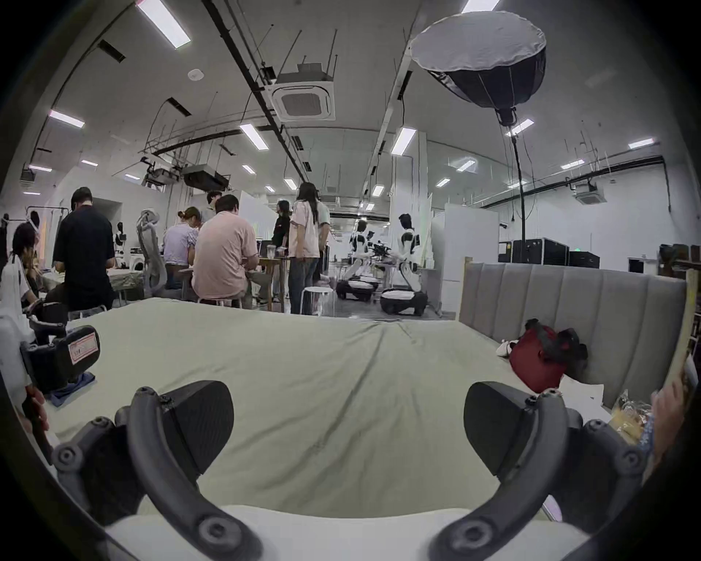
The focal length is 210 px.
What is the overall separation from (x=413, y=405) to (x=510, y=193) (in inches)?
345.78

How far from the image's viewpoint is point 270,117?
3075 mm

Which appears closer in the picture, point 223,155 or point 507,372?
point 507,372

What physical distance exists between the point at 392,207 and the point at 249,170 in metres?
5.252

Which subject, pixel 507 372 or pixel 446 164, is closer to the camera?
pixel 507 372

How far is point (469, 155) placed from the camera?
5.663 metres

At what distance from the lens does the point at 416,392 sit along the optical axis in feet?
1.484

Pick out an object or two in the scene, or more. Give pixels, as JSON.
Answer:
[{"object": "grey headboard", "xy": [569, 300]}, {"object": "red bag", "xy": [538, 358]}]

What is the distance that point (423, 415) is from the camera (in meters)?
0.362

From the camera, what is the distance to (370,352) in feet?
2.208

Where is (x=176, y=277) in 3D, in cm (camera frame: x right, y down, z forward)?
(-155.4, -2.6, 142.9)

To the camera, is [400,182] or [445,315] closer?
[445,315]

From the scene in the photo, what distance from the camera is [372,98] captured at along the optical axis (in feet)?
12.544

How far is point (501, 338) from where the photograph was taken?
721mm

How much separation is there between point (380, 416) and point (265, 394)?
256 millimetres

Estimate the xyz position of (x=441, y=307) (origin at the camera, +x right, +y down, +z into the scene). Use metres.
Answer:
(1.426, 0.418, 3.045)

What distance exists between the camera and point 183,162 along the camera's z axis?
4751 mm

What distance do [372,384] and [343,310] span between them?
103.47 inches
